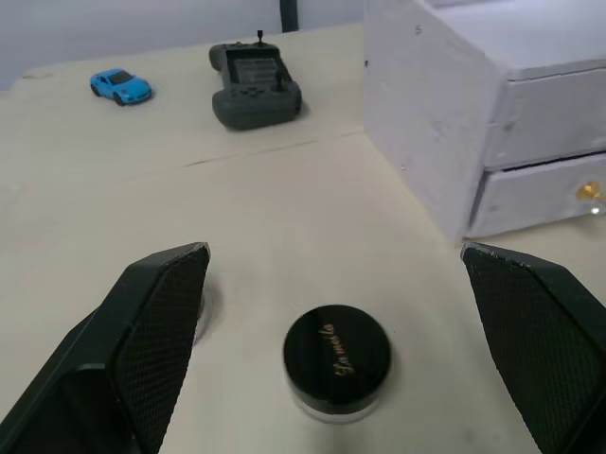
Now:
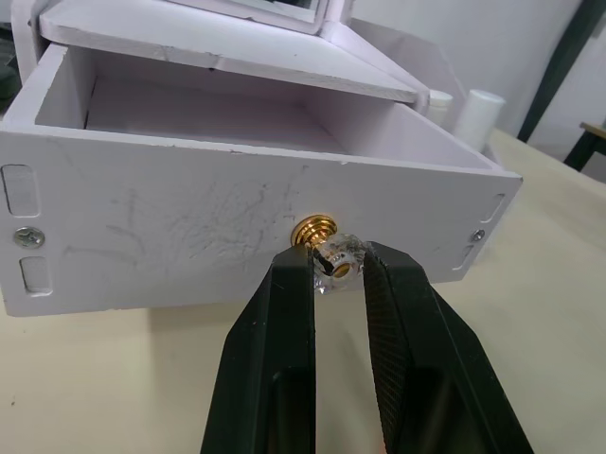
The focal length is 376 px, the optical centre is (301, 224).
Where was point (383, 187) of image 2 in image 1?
out of view
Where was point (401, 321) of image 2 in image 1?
on the gripper
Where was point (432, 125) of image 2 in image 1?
out of view
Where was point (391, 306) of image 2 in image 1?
on the gripper
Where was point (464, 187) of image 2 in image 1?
out of view
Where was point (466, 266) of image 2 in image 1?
out of view
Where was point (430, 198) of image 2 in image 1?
out of view
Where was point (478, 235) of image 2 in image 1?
out of view
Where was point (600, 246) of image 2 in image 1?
out of view
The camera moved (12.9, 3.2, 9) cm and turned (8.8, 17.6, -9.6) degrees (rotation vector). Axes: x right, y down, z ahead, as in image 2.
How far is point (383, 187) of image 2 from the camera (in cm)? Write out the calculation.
In image 1: out of view, so can't triangulate
Depth ≈ 10.4 cm
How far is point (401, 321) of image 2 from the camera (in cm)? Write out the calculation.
In image 1: it moves with the camera, so can't triangulate
Depth ≈ 6.5 cm
